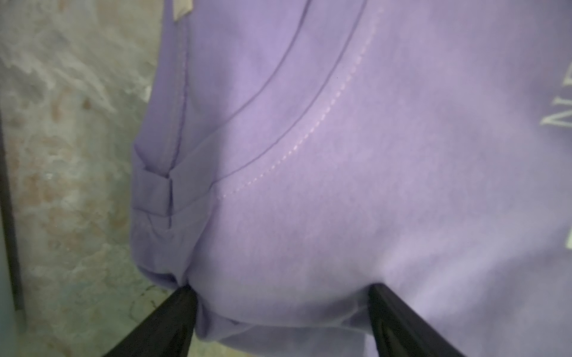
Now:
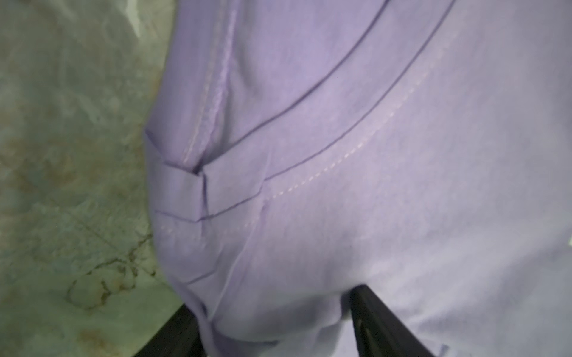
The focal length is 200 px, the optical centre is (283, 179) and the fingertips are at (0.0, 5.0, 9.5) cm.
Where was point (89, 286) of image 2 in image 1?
[143, 305]
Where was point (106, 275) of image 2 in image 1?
[154, 295]
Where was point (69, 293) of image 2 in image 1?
[131, 311]
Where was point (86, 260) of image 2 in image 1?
[139, 284]
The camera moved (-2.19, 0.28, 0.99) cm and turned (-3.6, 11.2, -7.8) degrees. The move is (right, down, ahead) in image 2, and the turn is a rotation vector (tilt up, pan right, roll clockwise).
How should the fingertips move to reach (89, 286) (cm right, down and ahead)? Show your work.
Same point in image 1: (143, 305)
Lens distortion: small
With the camera's turn undone = (143, 305) rotated by (3.6, -11.2, 7.8) degrees = (63, 284)
Parallax in x = 63 - 89 = -26 px
Pixels from centre = 63 - 283 = -220 px
Depth = (focal length * move right - pixels from centre * move ahead) / parallax = (200 * (-2.19) - (-220) * 0.99) / (-26) = (-438 - (-217.8)) / (-26) = -220.2 / (-26) = 8.5 cm
Right of the camera: about -8.2 cm
Down from the camera: about 4.3 cm
From the fingertips = (right, down, depth) - fingertips = (-8.2, 4.3, 8.5) - (0.0, 5.0, 9.5) = (-8.2, -0.7, -1.0) cm
Between the fingers? no
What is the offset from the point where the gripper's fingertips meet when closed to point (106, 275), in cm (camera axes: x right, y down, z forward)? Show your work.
Same point in image 1: (154, 295)
Lens distortion: small
With the camera's turn undone = (154, 295) rotated by (3.6, -11.2, 7.8) degrees = (79, 273)
Parallax in x = 79 - 106 = -27 px
Pixels from centre = 79 - 283 = -204 px
Depth = (focal length * move right - pixels from centre * move ahead) / parallax = (200 * (-2.19) - (-204) * 0.99) / (-27) = (-438 - (-201.96)) / (-27) = -236.04 / (-27) = 8.7 cm
Right of the camera: about -7.8 cm
Down from the camera: about 3.9 cm
From the fingertips = (right, down, depth) - fingertips = (-7.8, 3.9, 8.7) - (0.0, 5.0, 9.5) = (-7.8, -1.1, -0.8) cm
Between the fingers? no
